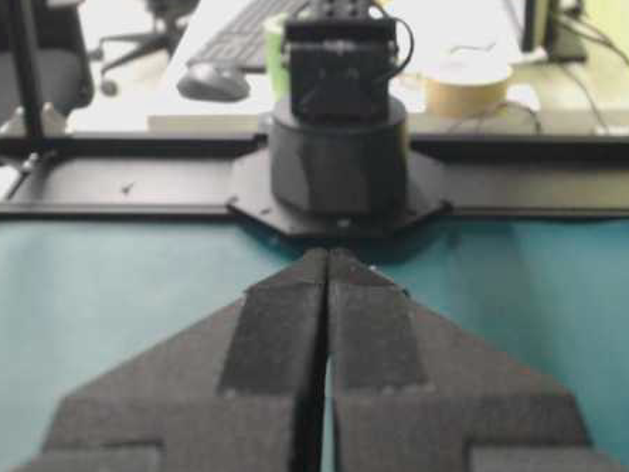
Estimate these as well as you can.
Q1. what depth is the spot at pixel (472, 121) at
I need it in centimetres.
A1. The spot at pixel (472, 121) lies at roughly 105.1 cm from the camera.

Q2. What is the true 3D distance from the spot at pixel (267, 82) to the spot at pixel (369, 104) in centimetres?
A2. distance from the spot at pixel (267, 82) to the spot at pixel (369, 104) is roughly 45.0 cm

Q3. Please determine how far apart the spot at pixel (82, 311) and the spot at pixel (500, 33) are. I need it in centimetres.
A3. The estimated distance from the spot at pixel (500, 33) to the spot at pixel (82, 311) is 84.0 cm.

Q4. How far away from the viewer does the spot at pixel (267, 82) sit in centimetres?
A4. The range from the camera to the spot at pixel (267, 82) is 114.1 cm.

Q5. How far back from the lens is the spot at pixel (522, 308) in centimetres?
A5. The distance from the camera to the spot at pixel (522, 308) comes out to 68.6 cm.

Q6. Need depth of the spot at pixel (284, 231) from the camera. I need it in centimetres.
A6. The spot at pixel (284, 231) has a depth from the camera of 75.8 cm.

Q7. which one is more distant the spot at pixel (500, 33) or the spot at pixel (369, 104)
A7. Of the spot at pixel (500, 33) and the spot at pixel (369, 104), the one farther from the camera is the spot at pixel (500, 33).

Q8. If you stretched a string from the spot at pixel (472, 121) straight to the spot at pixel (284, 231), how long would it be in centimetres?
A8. The estimated distance from the spot at pixel (284, 231) to the spot at pixel (472, 121) is 38.0 cm.

